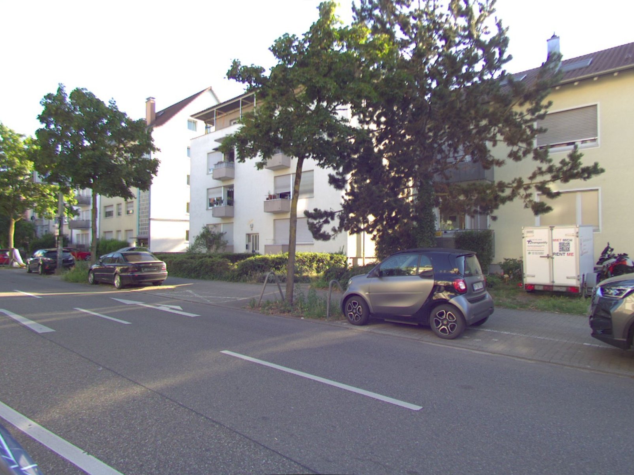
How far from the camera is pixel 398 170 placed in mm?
12510

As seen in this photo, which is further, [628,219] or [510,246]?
[510,246]

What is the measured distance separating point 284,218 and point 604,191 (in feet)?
55.0

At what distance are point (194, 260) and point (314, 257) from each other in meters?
7.56

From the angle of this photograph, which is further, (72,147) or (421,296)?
(72,147)

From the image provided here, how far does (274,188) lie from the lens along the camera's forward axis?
87.0ft

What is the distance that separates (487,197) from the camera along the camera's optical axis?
39.4 feet

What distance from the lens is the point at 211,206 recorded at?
111 ft

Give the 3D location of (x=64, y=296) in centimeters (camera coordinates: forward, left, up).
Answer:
(1259, 812, -184)

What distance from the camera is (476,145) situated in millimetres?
12341

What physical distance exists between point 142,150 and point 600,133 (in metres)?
19.9

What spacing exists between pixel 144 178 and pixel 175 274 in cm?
508

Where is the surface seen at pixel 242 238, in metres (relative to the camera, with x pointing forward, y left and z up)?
(28.48, 5.42, -0.07)

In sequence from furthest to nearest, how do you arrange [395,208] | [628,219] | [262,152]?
[628,219] > [395,208] > [262,152]

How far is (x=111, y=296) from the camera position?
505 inches

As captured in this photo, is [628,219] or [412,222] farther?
[628,219]

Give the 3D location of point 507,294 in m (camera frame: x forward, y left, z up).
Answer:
(11.26, -5.39, -1.57)

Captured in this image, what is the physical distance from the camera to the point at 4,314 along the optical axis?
8.53 m

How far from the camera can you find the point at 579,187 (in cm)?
1528

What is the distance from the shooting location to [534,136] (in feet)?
35.7

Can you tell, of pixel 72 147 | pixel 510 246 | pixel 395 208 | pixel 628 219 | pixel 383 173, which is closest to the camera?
pixel 383 173

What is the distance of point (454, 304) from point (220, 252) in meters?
23.8

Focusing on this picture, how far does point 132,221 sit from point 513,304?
3696 cm
